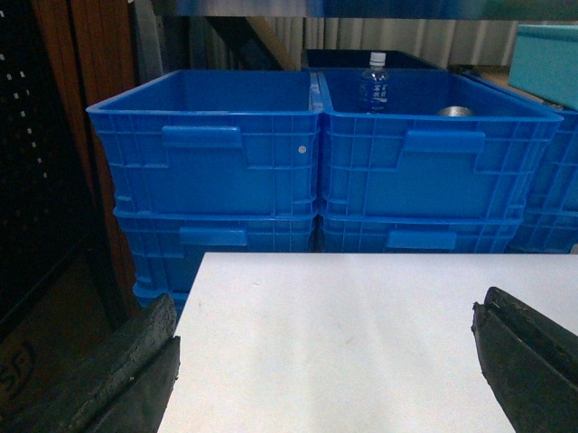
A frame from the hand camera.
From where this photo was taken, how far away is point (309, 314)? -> 452 mm
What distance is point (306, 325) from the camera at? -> 437 mm
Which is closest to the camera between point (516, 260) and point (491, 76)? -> point (516, 260)
